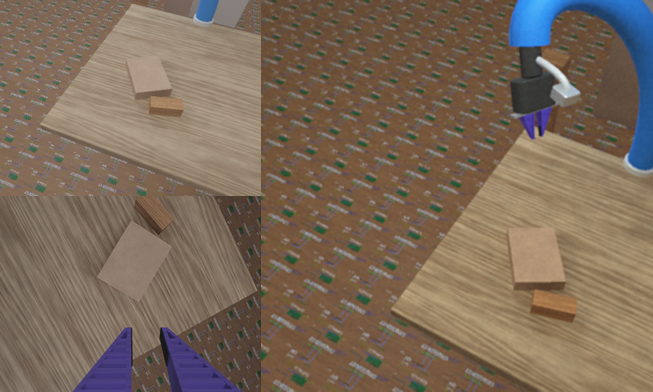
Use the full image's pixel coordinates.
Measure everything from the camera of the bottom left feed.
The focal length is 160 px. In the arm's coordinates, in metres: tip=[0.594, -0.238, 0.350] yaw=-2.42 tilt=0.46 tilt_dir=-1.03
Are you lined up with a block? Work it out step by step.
Block: pixel (153, 213)
Going straight down, the gripper lands at: (123, 300)
Error right in the image: about 0.069 m
Error up in the image: about 0.203 m
Image right, in the arm's axes = (cos(yaw), sin(yaw)) = (cos(-2.42), sin(-2.42)) = (-0.751, -0.661)
Image up, in the arm's axes = (-sin(yaw), cos(yaw)) = (0.661, -0.751)
Move = error right * image right + error up * image up = 0.069 * (-0.751, -0.661) + 0.203 * (0.661, -0.751) = (0.082, -0.198) m
Goal = tip + move = (0.594, -0.238) + (0.082, -0.198) = (0.676, -0.436) m
Distance to move = sqrt(0.082^2 + (-0.198)^2) = 0.214 m
Lined up (within 0.02 m)? 0.214 >= 0.02, so no
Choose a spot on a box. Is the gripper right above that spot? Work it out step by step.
Box: pixel (134, 261)
Going straight down, the gripper lands at: (123, 300)
Error right in the image: about 0.025 m
Error up in the image: about 0.092 m
Image right, in the arm's axes = (cos(yaw), sin(yaw)) = (cos(-2.42), sin(-2.42)) = (-0.751, -0.661)
Image up, in the arm's axes = (-sin(yaw), cos(yaw)) = (0.661, -0.751)
Move = error right * image right + error up * image up = 0.025 * (-0.751, -0.661) + 0.092 * (0.661, -0.751) = (0.042, -0.086) m
Goal = tip + move = (0.594, -0.238) + (0.042, -0.086) = (0.636, -0.324) m
Distance to move = sqrt(0.042^2 + (-0.086)^2) = 0.096 m
Lined up (within 0.02 m)? 0.096 >= 0.02, so no
